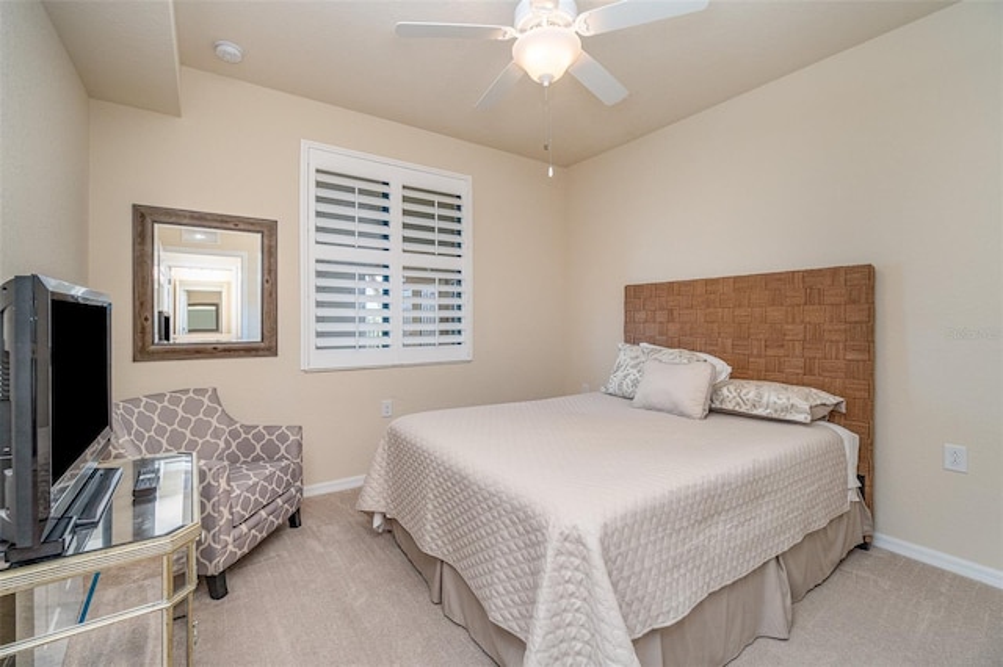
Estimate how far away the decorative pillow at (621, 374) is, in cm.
310.0
